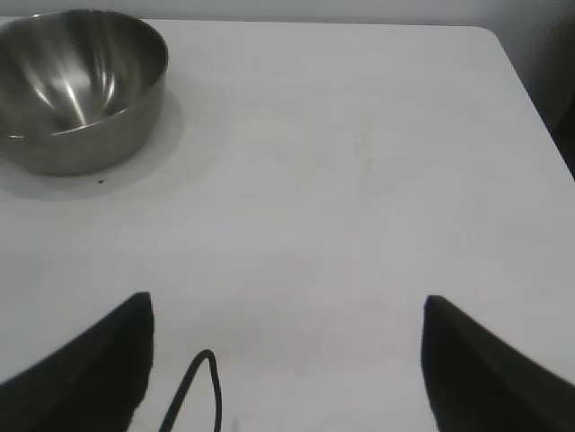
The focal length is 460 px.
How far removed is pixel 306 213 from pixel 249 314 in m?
0.116

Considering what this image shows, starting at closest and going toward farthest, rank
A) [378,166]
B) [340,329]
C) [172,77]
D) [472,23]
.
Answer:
[340,329], [378,166], [172,77], [472,23]

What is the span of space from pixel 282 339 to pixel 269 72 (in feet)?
1.194

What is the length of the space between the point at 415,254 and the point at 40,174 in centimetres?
37.3

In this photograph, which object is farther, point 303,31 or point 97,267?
point 303,31

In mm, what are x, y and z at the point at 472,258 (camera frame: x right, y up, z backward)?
(158, -46, -403)

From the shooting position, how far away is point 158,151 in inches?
19.37

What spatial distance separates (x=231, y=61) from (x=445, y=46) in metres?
0.291

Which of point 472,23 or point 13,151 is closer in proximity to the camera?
point 13,151

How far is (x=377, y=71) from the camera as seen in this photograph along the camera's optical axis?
1.946 ft

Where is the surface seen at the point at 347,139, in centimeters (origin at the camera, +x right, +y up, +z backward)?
(6.2, 7.3, -50.6)

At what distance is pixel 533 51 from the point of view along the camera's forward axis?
728 millimetres

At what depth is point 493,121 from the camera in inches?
20.78

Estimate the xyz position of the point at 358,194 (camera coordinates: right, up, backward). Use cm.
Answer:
(6.7, 1.1, -45.3)

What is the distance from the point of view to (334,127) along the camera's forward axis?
520 mm

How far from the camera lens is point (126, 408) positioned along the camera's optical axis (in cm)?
9.5

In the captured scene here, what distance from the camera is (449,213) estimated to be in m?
0.436

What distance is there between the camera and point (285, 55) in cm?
61.8

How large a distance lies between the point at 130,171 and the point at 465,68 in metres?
0.432

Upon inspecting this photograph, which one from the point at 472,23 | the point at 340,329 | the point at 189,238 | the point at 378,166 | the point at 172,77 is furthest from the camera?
the point at 472,23

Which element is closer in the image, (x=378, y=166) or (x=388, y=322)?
(x=388, y=322)

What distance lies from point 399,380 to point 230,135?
0.305 meters

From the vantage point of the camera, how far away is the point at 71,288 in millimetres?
382
